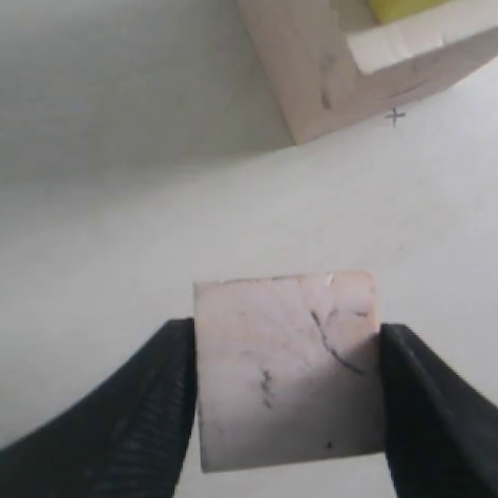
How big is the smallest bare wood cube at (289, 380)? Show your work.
Physical size ≈ 3.7 cm
Endpoints: (282, 277), (295, 462)
Apparent size = √((295 - 282)² + (462 - 277)²) = 185 px
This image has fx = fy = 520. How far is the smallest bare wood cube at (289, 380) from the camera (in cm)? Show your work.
Depth = focal length × physical size / apparent size = 520 × 3.7 / 185 = 10.4 cm
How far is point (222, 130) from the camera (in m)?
0.206
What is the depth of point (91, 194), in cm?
19.5
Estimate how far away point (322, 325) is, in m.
0.109
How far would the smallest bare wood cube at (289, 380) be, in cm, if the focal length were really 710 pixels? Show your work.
Depth = focal length × physical size / apparent size = 710 × 3.7 / 185 = 14.2 cm
